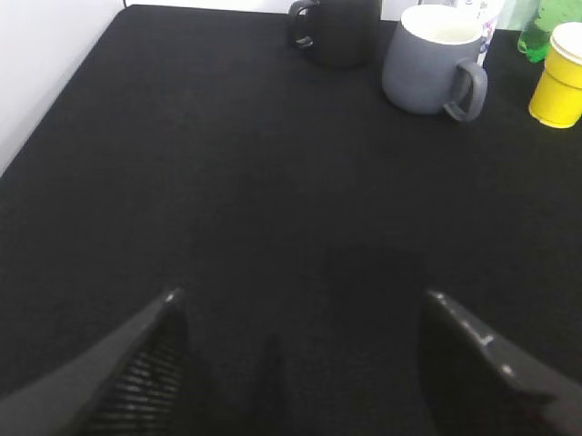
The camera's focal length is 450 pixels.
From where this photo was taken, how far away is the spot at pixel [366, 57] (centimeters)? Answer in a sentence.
The spot at pixel [366, 57] sits about 49.1 centimetres away.
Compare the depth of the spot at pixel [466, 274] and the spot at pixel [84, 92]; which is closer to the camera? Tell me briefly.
Should be the spot at pixel [466, 274].
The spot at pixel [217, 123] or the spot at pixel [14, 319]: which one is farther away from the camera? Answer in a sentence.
My answer is the spot at pixel [217, 123].
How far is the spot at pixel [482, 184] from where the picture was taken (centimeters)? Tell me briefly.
Around 37.9 centimetres.
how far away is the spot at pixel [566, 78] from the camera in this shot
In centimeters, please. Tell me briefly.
40.4 centimetres or so.
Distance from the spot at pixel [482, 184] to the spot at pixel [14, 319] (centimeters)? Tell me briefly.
Estimated: 36.0 centimetres.
